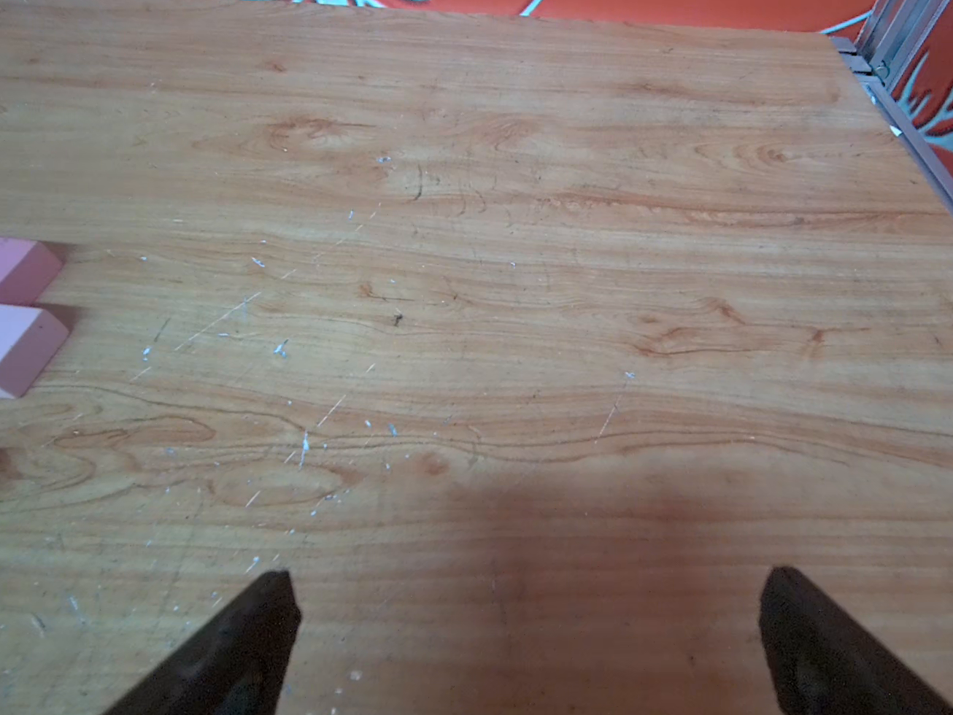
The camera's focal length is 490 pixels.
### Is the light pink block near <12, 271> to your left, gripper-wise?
yep

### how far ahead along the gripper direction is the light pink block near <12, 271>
12.2 centimetres

